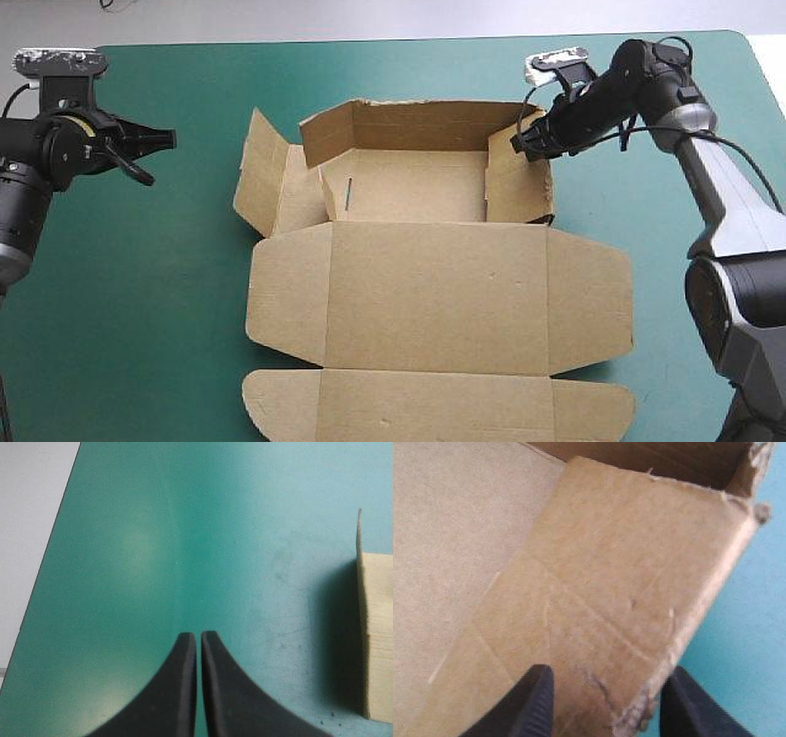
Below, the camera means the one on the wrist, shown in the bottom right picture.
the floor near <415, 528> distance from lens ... 235 mm.
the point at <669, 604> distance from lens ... 113 mm.
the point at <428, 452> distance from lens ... 235 mm.
